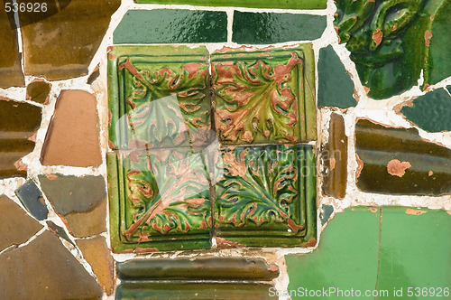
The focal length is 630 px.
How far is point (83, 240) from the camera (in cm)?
62.2
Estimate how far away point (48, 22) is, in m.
0.599
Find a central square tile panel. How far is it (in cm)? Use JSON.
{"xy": [210, 147], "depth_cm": 60.4}
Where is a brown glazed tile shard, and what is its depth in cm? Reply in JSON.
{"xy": [335, 159], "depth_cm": 60.7}
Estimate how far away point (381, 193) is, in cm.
61.2
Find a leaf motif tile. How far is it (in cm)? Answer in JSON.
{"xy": [161, 200], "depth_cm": 60.3}
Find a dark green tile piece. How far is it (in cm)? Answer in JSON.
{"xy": [198, 269], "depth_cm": 62.0}
